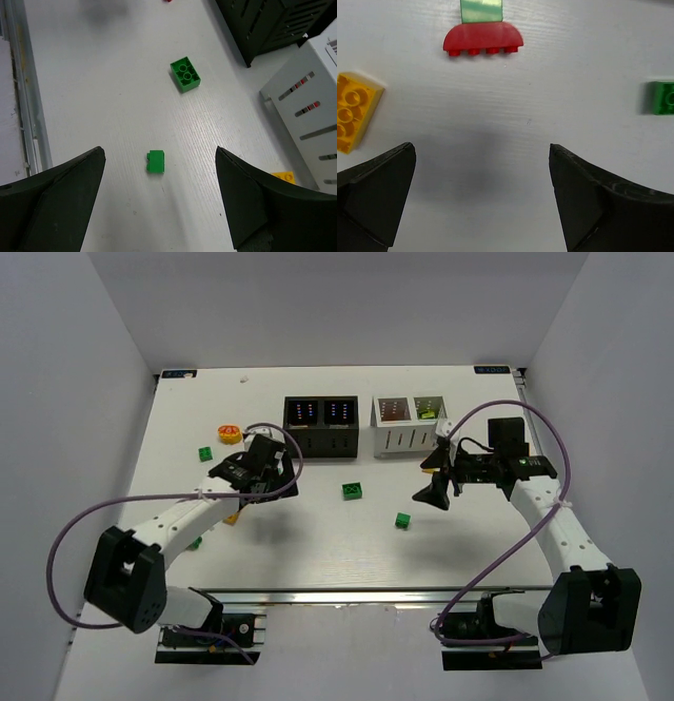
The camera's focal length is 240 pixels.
Projected onto the approach axis, the distance from the fingertips to the red rounded brick seen at (483,38) comes to 9 centimetres.
